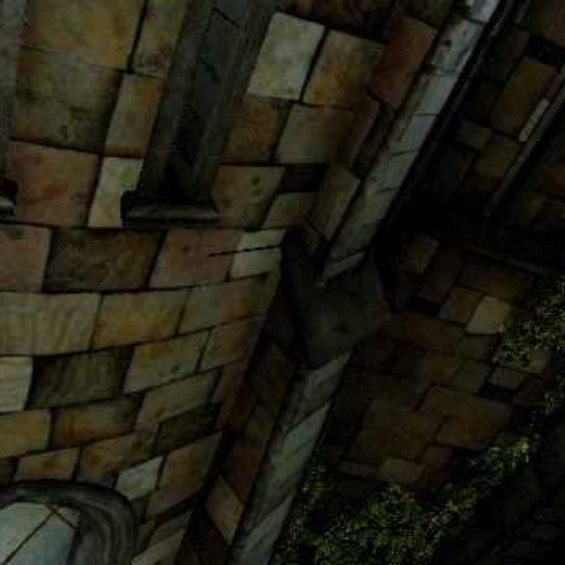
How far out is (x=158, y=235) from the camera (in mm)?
2936

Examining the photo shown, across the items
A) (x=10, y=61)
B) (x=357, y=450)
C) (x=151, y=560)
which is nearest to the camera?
(x=10, y=61)

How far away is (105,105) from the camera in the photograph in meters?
2.26

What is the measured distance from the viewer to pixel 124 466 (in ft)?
13.8

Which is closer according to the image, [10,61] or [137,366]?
[10,61]

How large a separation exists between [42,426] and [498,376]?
16.6 ft

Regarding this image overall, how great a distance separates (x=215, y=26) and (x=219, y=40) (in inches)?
3.6

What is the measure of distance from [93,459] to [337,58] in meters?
3.21

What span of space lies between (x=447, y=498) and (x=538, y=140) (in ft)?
16.0

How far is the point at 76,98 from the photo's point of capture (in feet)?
7.22

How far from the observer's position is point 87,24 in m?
2.00

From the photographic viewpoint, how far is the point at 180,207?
8.99 feet

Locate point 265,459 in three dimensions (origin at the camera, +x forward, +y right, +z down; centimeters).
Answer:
(436, -12, 134)

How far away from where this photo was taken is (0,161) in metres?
2.26

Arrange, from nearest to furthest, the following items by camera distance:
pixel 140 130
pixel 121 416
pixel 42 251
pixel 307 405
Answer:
pixel 140 130
pixel 42 251
pixel 121 416
pixel 307 405

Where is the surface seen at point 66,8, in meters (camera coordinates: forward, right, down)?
(1.93, -0.87, -1.11)

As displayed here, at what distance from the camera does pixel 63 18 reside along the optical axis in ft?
6.41

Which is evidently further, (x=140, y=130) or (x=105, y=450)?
(x=105, y=450)

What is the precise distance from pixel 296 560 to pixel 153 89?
24.7 ft

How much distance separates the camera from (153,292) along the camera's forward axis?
3.22 m

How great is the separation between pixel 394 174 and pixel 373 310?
120 cm

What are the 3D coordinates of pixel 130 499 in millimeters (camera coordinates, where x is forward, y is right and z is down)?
(4560, -1213, 1688)

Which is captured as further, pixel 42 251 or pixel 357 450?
pixel 357 450
